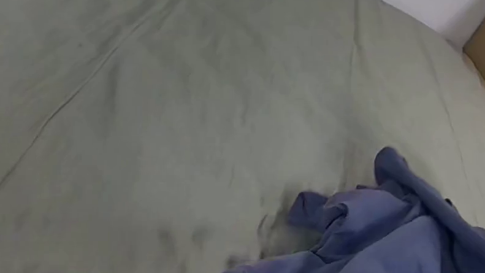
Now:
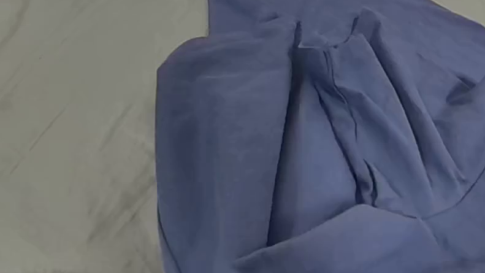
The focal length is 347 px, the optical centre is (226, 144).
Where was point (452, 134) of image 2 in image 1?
out of view
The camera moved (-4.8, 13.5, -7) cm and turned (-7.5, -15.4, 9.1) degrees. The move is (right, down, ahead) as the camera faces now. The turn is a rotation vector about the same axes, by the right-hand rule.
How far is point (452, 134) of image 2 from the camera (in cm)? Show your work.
Match in image 1: out of view, so can't triangulate
Depth ≈ 22.9 cm
